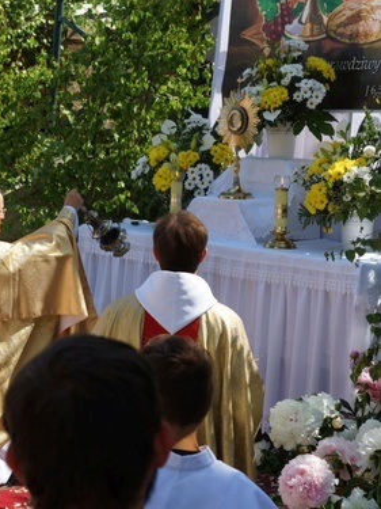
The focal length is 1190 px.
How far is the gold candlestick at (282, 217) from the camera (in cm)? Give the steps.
Edges: (284, 176), (280, 249)
True size ≈ 36.6 cm
Size in the image = sqrt((284 - 280)^2 + (249 - 176)^2) = 73 px
Depth = focal length * true size / size in the image = 1190 * 36.6 / 73 = 596.6 cm
